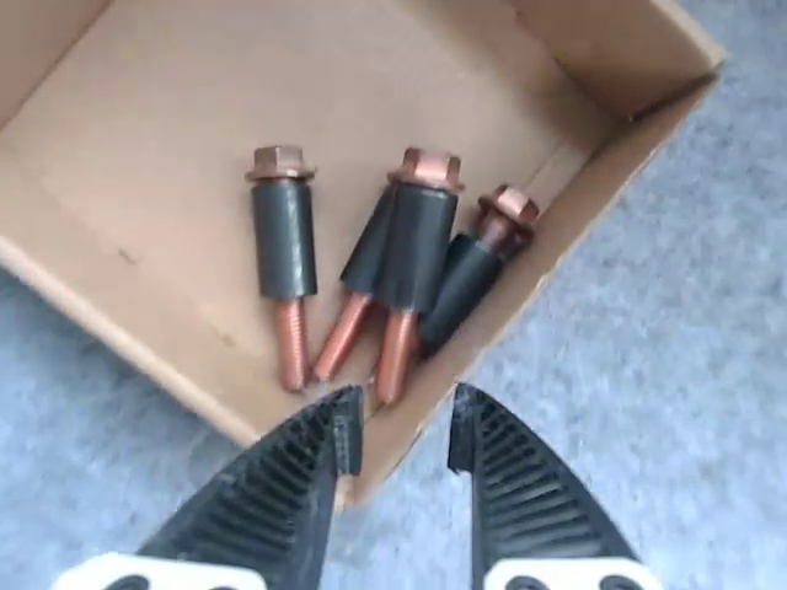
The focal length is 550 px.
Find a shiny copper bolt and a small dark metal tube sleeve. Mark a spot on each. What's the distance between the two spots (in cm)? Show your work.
Shiny copper bolt: pixel (279, 175), depth ≈ 15.8 cm
Small dark metal tube sleeve: pixel (283, 199), depth ≈ 16.1 cm
Gap in the image plane ≈ 0.6 cm
Depth gap = 16.1 − 15.8 = 0.3 cm
Straight-line distance = √(gap in the image plane² + depth gap²) = √(0.6² + 0.3²) = 0.7 cm
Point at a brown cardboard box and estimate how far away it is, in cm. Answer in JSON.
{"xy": [138, 103], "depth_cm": 17.4}
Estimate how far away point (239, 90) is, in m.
0.176
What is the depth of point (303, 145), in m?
0.178
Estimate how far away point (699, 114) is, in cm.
18.9
